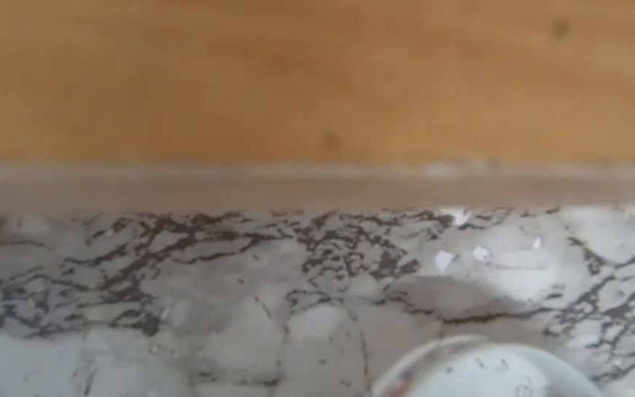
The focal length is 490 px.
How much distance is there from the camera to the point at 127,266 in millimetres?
104

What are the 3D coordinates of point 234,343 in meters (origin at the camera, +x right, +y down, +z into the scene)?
(-0.017, 0.028, 0.102)

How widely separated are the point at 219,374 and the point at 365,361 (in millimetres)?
30

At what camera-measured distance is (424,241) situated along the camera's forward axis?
108mm

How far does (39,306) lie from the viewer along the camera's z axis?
10.1 centimetres

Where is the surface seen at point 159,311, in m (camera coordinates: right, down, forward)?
(-0.032, 0.022, 0.103)

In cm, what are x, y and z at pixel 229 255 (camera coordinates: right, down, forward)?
(-1.8, 1.1, 10.5)

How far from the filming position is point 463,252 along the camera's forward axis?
108 mm

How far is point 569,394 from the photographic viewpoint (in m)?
0.10

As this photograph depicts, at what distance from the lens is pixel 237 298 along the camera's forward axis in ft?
0.34

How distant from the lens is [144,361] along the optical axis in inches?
3.97

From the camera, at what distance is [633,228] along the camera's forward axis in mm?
112

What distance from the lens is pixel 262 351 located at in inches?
4.03

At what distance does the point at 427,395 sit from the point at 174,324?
54 millimetres
